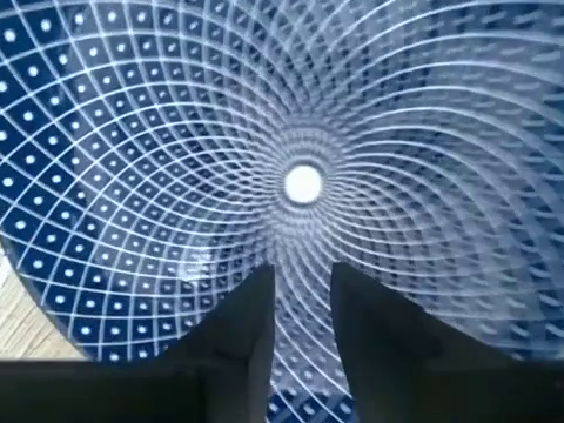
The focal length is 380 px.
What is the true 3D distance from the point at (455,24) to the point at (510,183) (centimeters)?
Around 5.4 cm.
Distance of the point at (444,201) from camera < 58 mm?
no
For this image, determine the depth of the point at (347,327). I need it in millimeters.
It's about 90 mm away.
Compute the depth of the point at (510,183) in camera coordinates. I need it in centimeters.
12.8 cm, roughly.
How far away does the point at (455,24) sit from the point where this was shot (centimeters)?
Maybe 11.2 cm.
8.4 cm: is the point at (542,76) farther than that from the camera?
yes
